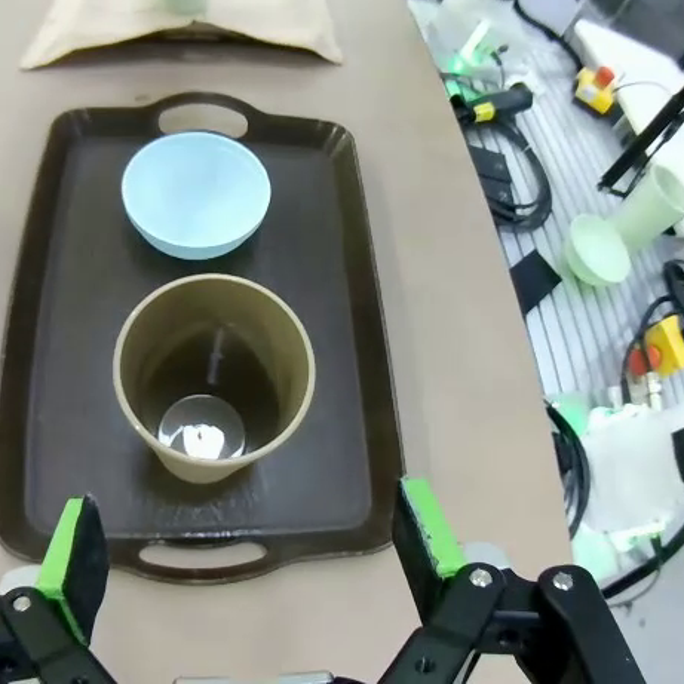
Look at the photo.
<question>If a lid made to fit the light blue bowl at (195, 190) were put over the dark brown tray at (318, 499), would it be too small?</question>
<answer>yes</answer>
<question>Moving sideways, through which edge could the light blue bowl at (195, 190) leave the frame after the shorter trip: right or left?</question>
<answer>left</answer>
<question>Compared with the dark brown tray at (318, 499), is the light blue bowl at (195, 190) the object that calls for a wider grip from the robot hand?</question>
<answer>no</answer>
